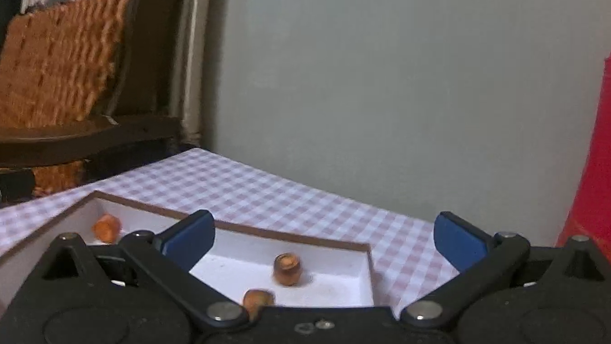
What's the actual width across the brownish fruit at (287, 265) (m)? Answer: About 0.028 m
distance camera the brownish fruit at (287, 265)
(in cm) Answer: About 31.3 cm
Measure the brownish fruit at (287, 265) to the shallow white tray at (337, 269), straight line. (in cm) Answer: About 5.8 cm
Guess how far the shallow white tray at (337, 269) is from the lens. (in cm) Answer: About 33.9 cm
